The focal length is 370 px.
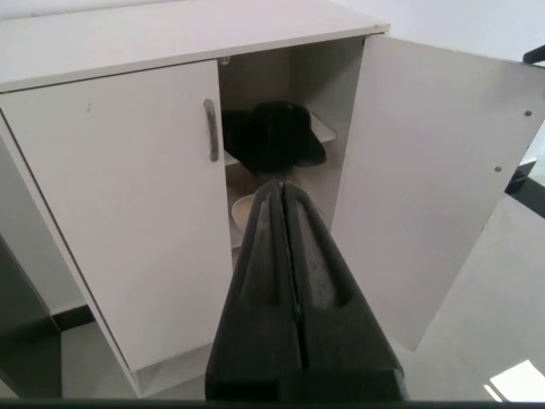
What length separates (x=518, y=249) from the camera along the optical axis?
1.13 meters

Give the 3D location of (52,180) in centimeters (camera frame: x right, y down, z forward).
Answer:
(-25.3, -2.8, 40.9)

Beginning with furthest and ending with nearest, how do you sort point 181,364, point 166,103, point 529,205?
point 529,205 > point 181,364 > point 166,103

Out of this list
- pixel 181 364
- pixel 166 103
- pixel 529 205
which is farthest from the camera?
pixel 529 205

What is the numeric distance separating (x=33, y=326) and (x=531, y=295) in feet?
3.98

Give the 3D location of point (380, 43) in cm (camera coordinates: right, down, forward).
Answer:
(14.9, -22.2, 51.9)

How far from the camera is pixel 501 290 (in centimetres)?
101.2

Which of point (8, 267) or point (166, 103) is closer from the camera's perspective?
point (166, 103)

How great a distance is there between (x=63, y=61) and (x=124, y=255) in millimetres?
259

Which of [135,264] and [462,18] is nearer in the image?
[135,264]

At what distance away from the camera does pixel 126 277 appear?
1.756ft

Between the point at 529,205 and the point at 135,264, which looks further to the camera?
the point at 529,205

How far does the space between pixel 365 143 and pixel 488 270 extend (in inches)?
27.48

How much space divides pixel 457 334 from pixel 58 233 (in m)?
0.90

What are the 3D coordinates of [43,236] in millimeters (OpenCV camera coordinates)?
(-463, 66, 717)

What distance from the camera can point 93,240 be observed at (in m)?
0.48

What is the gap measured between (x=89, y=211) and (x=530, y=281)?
3.732 feet

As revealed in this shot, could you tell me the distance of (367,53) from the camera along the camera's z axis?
54.3cm

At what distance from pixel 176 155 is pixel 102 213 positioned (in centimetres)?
12.1

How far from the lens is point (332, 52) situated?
60.8 centimetres

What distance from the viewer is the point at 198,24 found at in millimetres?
501

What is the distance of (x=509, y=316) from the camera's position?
957 mm

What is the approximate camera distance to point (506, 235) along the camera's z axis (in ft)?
3.85
